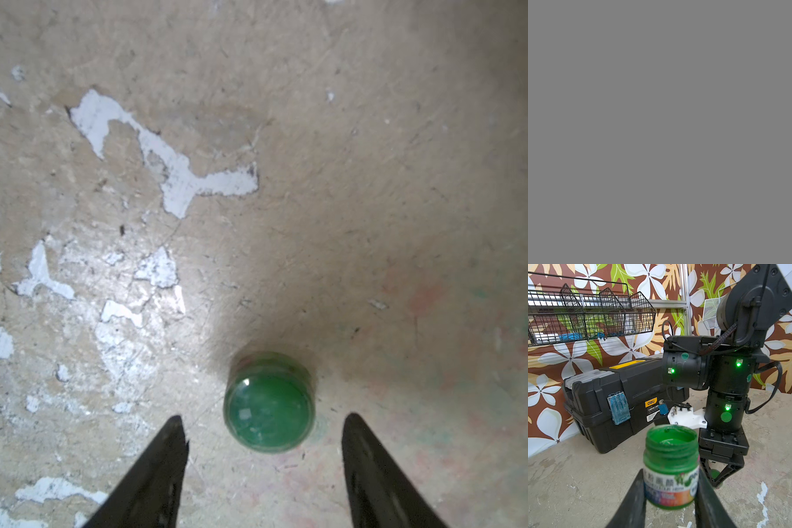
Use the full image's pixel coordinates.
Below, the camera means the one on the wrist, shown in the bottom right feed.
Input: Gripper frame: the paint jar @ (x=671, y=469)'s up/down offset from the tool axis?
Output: 27 mm up relative to the gripper axis.
